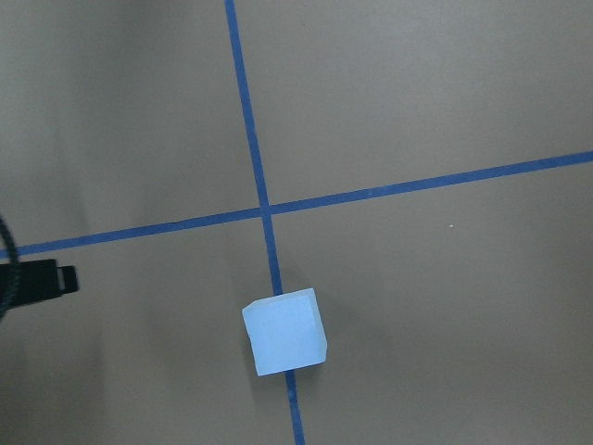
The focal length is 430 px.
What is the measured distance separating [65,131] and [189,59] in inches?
6.25

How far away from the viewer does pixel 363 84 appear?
43.4 centimetres

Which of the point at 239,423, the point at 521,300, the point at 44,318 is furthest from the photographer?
the point at 44,318

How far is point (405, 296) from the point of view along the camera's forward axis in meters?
0.419

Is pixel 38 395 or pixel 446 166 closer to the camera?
pixel 446 166

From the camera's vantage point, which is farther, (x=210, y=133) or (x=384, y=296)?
(x=210, y=133)

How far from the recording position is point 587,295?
0.399 metres

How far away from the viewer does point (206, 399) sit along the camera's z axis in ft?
1.438

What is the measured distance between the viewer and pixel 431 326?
415 millimetres

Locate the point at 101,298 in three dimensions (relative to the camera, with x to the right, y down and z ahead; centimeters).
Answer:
(-20.9, 8.2, 45.6)

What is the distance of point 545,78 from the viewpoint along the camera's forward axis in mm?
414

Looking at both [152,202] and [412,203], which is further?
[152,202]

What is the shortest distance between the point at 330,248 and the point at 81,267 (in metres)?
0.269

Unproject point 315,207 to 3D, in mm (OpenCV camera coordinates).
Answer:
(19, -14, 434)

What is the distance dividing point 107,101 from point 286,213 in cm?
23.3

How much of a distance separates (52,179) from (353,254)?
13.28 inches

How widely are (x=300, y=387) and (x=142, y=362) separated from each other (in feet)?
0.551

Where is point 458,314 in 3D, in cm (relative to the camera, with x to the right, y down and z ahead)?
(15.6, 9.1, 41.2)

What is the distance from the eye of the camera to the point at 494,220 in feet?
1.354

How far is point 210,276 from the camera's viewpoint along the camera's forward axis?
0.443m

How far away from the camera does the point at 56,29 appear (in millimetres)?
478

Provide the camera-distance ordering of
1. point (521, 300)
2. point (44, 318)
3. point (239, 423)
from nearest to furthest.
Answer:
point (521, 300), point (239, 423), point (44, 318)

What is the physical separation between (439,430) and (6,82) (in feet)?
1.945
